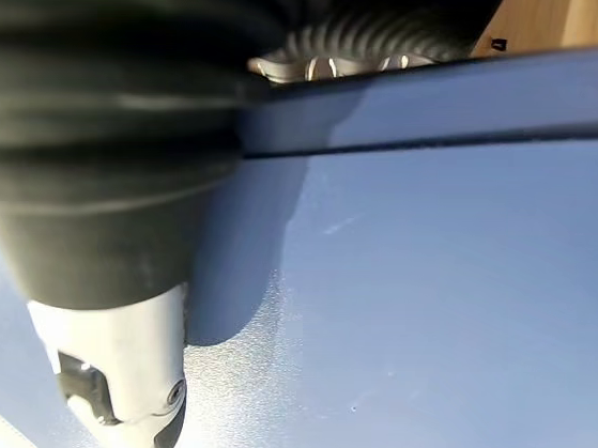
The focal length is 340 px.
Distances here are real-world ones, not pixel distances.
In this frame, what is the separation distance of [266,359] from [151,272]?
5.0 cm

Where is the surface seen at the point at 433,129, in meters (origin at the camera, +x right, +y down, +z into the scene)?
(0.026, -0.018, 0.067)

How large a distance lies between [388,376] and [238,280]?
0.050 m

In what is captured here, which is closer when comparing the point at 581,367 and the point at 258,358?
the point at 581,367

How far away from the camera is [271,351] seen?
0.357ft

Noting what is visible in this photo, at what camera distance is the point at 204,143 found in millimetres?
71

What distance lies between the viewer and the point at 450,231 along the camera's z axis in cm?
7.3

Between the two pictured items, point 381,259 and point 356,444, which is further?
point 356,444

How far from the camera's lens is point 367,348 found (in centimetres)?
8.8

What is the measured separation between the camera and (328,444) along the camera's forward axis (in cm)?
11.3

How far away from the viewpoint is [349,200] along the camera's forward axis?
0.077m

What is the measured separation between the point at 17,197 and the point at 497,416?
4.78 inches

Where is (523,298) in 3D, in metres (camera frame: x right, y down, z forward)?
(0.048, 0.016, 0.073)

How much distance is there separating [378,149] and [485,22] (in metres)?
0.047

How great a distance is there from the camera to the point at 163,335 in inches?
3.71

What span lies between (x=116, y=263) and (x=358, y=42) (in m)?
0.082

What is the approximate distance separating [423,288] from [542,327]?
26 mm

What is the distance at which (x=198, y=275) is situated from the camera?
99mm

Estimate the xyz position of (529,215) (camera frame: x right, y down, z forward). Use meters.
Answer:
(0.046, -0.002, 0.069)

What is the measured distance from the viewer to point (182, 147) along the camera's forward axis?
70 millimetres
